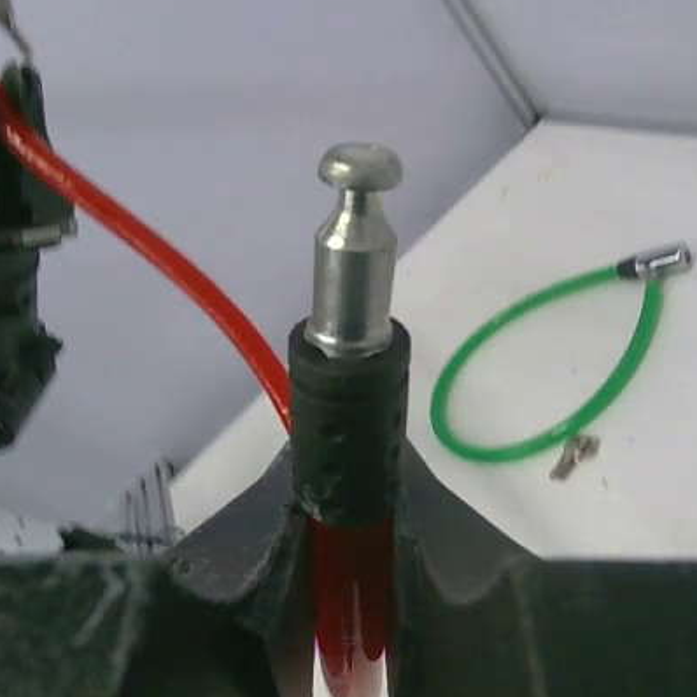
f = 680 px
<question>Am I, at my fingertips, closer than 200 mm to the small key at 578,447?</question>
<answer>No</answer>
